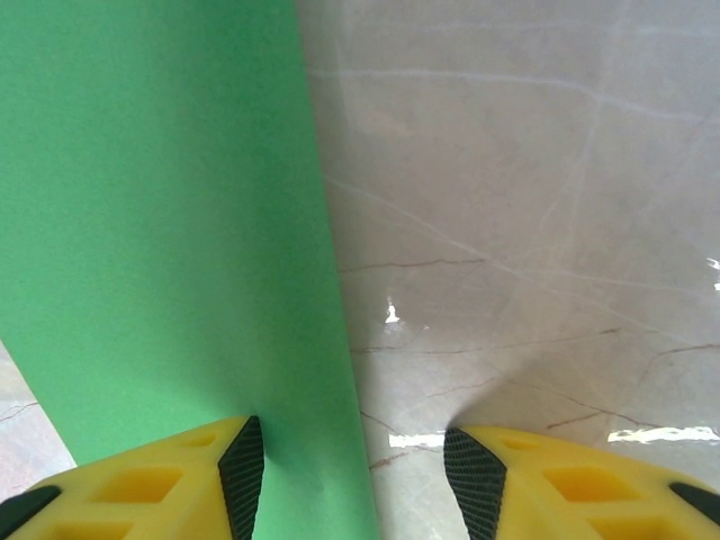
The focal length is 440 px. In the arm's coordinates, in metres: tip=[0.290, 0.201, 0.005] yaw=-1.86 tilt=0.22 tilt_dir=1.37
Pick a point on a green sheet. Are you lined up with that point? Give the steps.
Green sheet: at (171, 297)
Going straight down, the gripper lands at: (361, 438)
Error right in the picture ≈ -0.037 m
Error up in the picture ≈ 0.032 m
Picture right, in the arm's axes = (cos(yaw), sin(yaw)) = (cos(-1.86), sin(-1.86)) = (-0.285, -0.958)
Picture up, in the arm's axes = (-sin(yaw), cos(yaw)) = (0.958, -0.285)
Move = error right × picture right + error up × picture up = -0.037 × (-0.285, -0.958) + 0.032 × (0.958, -0.285) = (0.041, 0.026) m
Target = tip + move = (0.290, 0.201) + (0.041, 0.026) = (0.331, 0.227) m
Length of the move = √(0.041² + 0.026²) = 0.049 m
Lined up (within 0.02 m)? 0.049 ≥ 0.02, so no
